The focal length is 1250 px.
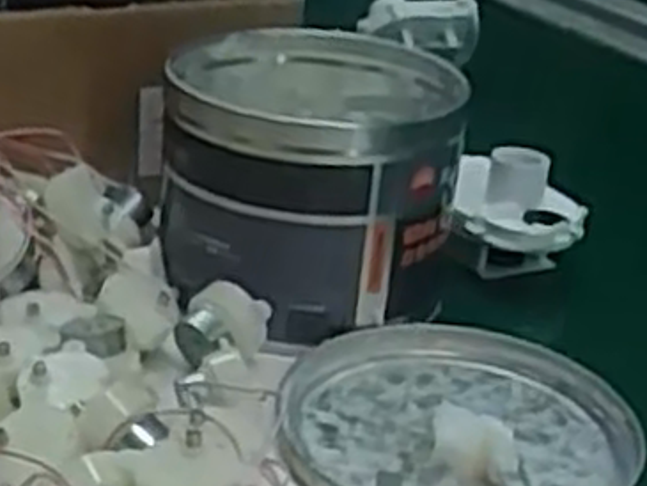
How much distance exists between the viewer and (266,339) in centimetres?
50.5

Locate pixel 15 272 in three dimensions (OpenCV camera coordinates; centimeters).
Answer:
(-12.2, 1.2, 49.0)

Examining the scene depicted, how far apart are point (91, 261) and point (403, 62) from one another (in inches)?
6.91

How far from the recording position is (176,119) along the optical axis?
0.503 metres

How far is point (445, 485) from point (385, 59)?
0.218m

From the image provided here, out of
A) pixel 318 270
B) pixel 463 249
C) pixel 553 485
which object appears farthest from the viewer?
pixel 463 249

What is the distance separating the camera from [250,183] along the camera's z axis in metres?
0.491

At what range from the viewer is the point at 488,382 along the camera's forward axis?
505 mm

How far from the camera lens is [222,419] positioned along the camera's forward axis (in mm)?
429

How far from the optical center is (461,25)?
2.729 feet

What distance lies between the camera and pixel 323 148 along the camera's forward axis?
0.479 metres

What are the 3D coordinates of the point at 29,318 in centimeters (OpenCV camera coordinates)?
(-11.2, 2.9, 47.2)

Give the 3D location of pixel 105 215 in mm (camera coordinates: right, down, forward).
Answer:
(-93, -12, 527)

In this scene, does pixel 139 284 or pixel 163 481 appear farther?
pixel 139 284

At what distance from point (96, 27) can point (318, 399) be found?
0.698 ft

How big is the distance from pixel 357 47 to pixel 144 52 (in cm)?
10.0

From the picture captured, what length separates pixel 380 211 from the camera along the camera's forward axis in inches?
19.93

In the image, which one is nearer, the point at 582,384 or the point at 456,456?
the point at 456,456

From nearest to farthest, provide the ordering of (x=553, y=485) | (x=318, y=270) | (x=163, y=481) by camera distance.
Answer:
(x=163, y=481), (x=553, y=485), (x=318, y=270)

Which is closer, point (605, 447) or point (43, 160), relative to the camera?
point (605, 447)

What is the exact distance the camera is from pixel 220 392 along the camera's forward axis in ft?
1.407

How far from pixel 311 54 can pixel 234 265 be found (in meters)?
0.136

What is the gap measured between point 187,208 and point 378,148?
8.6 centimetres
